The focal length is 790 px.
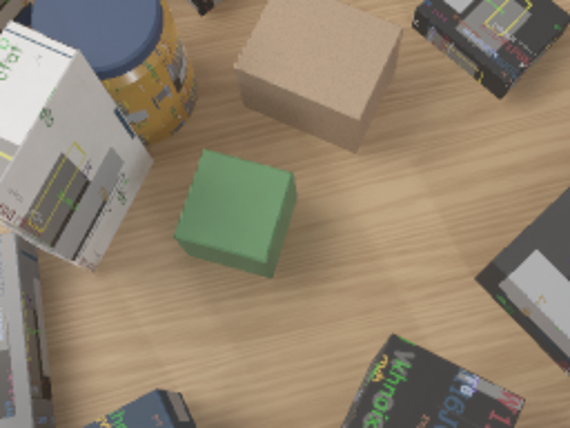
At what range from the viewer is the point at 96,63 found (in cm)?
45.4

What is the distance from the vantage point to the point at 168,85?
0.51 m

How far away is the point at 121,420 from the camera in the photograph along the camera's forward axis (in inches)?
17.68

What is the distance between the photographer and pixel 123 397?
0.53 m

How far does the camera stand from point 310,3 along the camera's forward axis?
51.9 centimetres

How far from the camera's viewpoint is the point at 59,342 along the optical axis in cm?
54.1
